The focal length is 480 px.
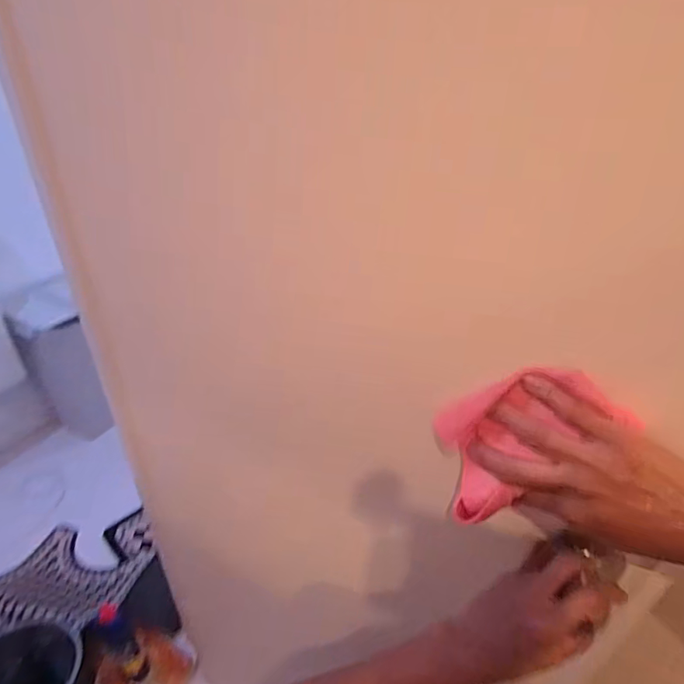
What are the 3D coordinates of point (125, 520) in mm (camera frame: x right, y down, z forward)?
(-744, 618, 1645)

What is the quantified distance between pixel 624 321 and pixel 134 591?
4.903ft

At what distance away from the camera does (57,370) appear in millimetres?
1847

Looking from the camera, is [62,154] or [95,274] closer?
[62,154]

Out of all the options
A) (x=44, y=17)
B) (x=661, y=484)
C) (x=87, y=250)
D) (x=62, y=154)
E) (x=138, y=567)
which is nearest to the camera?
(x=661, y=484)

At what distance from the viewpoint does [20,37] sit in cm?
42.6

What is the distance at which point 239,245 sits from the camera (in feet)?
2.257

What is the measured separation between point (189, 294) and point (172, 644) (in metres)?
1.100

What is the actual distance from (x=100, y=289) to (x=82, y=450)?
149.8cm

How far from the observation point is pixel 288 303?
75.7 centimetres

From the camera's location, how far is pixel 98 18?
0.474 meters

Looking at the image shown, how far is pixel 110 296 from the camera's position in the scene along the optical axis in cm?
58.9

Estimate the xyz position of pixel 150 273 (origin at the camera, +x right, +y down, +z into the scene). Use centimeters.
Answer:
(-24.2, -8.5, 61.9)

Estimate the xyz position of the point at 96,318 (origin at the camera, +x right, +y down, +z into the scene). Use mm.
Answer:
(-294, -27, 586)

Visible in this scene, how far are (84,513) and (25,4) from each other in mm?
1636

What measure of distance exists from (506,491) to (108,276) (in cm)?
49.5

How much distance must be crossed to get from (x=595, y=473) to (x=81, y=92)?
0.558 m

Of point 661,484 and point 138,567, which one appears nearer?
point 661,484

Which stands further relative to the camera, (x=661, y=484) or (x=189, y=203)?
(x=189, y=203)

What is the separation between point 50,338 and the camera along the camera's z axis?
5.801ft

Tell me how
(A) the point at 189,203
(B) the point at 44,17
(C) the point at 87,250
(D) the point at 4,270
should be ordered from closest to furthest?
(B) the point at 44,17, (C) the point at 87,250, (A) the point at 189,203, (D) the point at 4,270

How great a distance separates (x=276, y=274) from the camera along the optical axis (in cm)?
73.1
